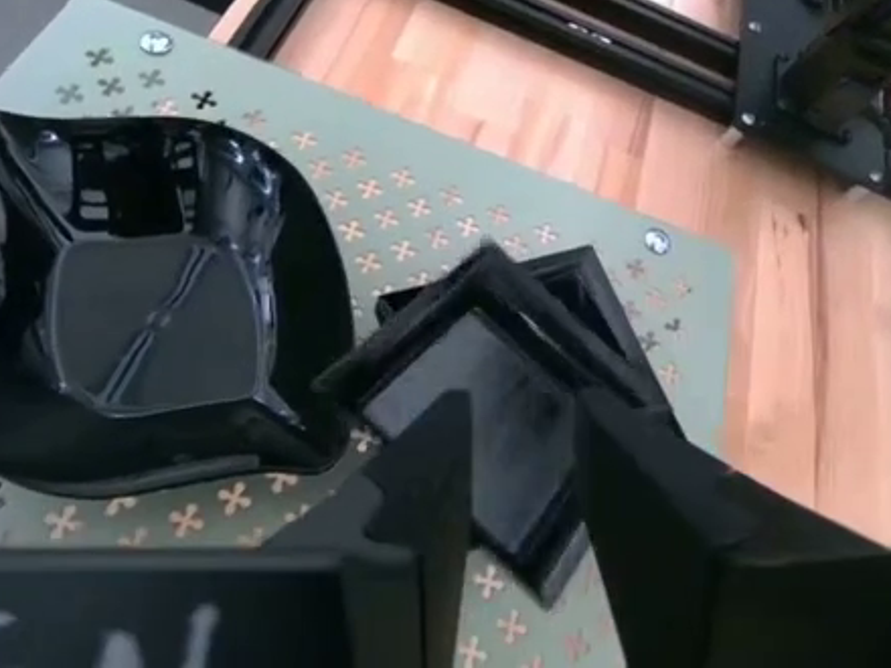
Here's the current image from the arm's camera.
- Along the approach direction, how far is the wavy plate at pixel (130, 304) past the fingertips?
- Close to 4.9cm.
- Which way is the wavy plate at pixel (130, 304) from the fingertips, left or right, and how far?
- About 9.0cm left.
